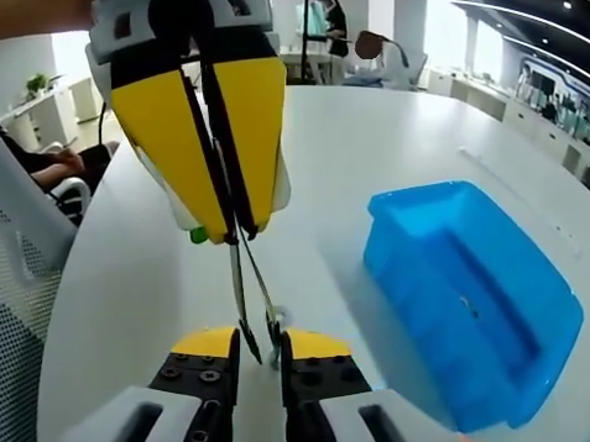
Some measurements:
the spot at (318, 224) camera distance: 222 millimeters.
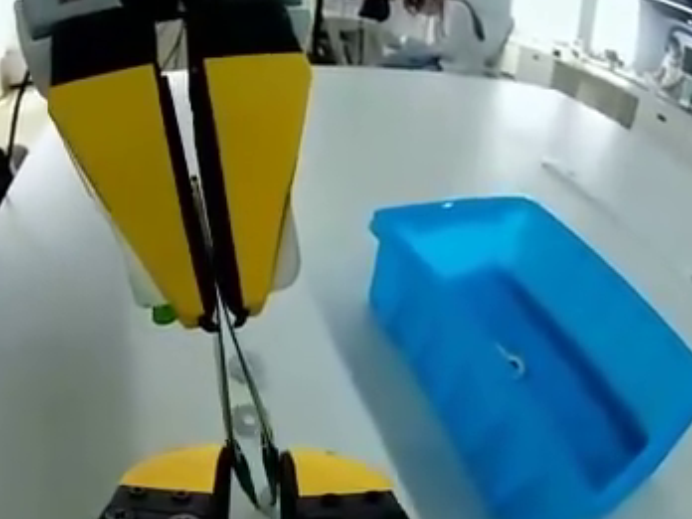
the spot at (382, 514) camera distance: 75 millimeters.
